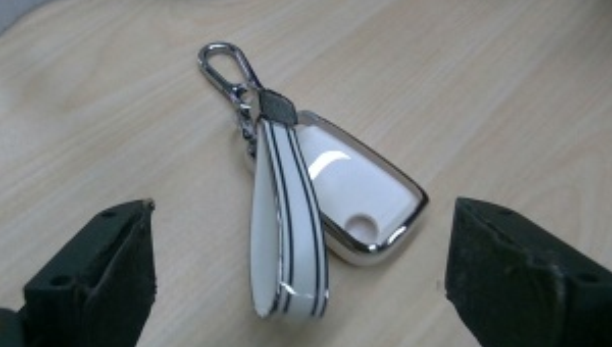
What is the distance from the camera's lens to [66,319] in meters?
0.062

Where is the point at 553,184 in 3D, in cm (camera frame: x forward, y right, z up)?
(20.5, 10.9, -0.5)

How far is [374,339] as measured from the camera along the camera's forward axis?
15.4 cm

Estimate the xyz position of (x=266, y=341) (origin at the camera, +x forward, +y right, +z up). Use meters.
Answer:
(0.146, -0.014, -0.057)

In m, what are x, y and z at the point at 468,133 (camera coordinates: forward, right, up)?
(0.212, 0.074, 0.018)

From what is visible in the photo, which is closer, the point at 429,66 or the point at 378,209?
the point at 378,209

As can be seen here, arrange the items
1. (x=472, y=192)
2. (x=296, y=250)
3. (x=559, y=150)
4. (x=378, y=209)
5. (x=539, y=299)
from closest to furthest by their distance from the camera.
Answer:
(x=539, y=299) < (x=296, y=250) < (x=378, y=209) < (x=472, y=192) < (x=559, y=150)

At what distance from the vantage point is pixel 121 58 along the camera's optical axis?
20.2 centimetres

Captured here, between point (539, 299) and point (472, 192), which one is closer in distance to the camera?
point (539, 299)

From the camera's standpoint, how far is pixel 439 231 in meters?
0.181

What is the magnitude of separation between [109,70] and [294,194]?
0.116 m

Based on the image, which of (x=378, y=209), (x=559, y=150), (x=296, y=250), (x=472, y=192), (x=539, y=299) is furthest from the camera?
(x=559, y=150)

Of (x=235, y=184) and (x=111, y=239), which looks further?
(x=235, y=184)

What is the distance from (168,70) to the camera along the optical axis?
0.664ft

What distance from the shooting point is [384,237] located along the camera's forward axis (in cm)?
16.1

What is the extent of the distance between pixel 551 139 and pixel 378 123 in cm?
8.4

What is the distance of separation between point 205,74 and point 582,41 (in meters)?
0.212

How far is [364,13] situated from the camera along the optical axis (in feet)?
0.808

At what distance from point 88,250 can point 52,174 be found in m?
0.112

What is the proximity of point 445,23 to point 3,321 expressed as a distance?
0.250m

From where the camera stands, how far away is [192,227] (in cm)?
16.4

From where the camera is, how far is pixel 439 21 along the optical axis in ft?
0.830
